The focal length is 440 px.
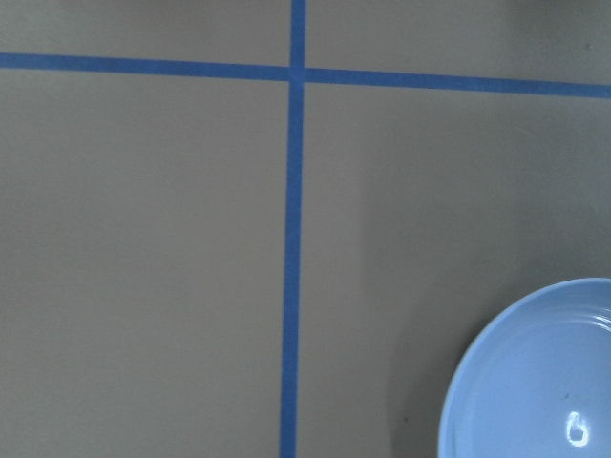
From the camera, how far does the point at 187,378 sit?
0.870ft

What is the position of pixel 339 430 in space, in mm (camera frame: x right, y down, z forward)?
(20, 122, 271)

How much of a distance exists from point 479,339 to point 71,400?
0.788 ft

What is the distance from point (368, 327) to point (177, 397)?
0.122 m

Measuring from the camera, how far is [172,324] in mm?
267

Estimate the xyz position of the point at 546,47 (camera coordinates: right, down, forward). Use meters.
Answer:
(0.167, -0.128, 0.307)

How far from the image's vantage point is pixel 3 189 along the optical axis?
10.42 inches

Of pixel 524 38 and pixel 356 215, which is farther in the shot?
pixel 524 38

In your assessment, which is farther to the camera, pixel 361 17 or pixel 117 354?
pixel 361 17

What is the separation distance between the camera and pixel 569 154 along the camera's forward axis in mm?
301

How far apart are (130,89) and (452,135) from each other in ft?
0.684

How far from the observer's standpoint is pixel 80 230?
26.7 cm

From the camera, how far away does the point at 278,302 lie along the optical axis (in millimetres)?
274

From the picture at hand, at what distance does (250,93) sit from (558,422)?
28.7 centimetres

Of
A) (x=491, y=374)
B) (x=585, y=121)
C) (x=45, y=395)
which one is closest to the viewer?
(x=45, y=395)

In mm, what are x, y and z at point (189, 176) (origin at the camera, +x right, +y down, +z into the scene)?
(-72, -34, 276)

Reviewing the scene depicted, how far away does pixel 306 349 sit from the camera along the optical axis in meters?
0.273

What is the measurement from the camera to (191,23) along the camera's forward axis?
284 millimetres

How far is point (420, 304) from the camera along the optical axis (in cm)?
28.3

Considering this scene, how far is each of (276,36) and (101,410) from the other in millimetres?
254

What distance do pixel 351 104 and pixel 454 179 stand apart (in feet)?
0.275

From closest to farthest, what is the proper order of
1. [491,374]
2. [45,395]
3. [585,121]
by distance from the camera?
[45,395], [491,374], [585,121]
